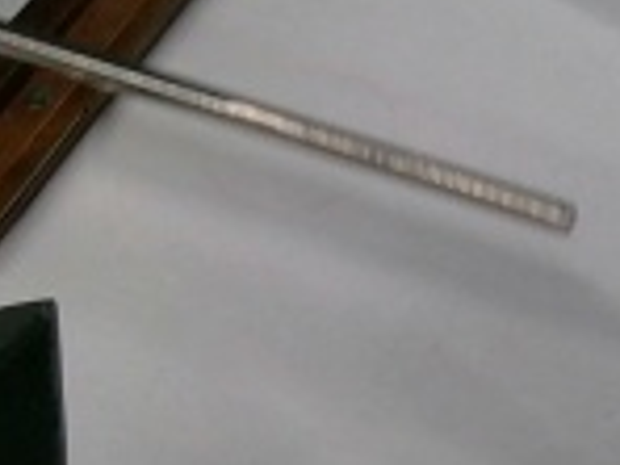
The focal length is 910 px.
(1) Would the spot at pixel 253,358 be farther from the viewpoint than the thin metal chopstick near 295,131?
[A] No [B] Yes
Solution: A
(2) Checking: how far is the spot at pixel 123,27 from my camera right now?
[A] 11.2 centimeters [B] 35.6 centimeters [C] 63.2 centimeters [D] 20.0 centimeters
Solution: D
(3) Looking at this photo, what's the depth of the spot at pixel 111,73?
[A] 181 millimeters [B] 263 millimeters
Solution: A
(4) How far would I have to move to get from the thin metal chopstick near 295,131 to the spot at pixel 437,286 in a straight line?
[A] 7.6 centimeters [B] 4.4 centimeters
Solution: B
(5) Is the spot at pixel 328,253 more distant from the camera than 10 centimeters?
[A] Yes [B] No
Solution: A
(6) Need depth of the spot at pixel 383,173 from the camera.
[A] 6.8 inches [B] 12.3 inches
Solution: A
